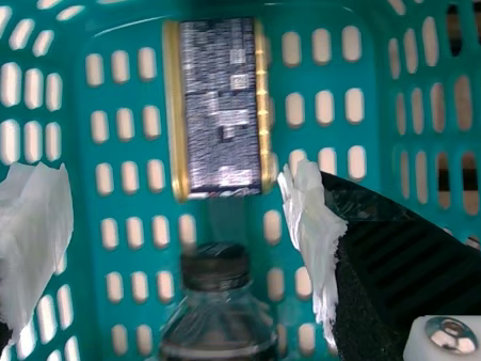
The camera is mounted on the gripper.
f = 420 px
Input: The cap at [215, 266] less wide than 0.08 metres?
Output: Yes.
